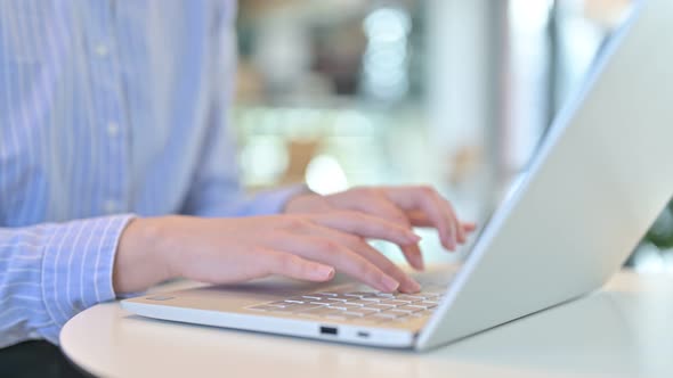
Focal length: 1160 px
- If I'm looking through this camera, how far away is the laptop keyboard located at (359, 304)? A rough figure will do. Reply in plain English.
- Approximately 32 in.
